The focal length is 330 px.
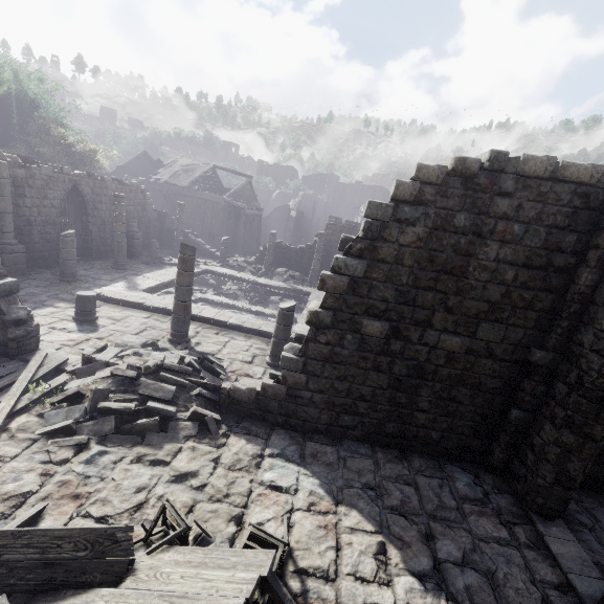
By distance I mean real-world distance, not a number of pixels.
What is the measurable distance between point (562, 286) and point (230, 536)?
7.77 metres

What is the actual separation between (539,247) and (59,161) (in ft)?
101

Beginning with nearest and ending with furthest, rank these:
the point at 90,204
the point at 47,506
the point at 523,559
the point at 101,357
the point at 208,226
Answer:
the point at 47,506
the point at 523,559
the point at 101,357
the point at 90,204
the point at 208,226

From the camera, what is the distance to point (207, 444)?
7.18 metres

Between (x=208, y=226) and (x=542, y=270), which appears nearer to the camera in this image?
(x=542, y=270)

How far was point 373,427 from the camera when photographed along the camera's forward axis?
8048mm

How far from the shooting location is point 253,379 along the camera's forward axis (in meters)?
10.2

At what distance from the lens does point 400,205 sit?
680 cm

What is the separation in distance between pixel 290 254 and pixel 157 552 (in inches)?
929

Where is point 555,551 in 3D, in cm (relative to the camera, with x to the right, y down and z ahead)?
(463, 455, 582)

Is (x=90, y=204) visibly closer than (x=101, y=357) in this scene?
No

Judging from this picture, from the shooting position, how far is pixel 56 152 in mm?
24302

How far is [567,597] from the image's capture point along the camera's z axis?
17.0 feet

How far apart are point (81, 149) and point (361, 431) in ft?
92.7

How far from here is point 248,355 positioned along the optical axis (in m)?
11.7

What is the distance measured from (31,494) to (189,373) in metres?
3.82

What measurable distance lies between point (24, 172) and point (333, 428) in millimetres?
16957

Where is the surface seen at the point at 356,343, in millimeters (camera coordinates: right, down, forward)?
(1256, 966, 7597)

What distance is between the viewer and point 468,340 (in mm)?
7194

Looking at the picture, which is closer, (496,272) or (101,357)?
(496,272)

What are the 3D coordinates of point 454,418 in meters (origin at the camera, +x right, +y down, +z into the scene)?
(3.66, 2.78, 7.80)

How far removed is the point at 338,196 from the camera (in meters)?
66.4

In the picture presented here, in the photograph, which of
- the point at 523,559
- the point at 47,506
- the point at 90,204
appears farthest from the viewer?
the point at 90,204
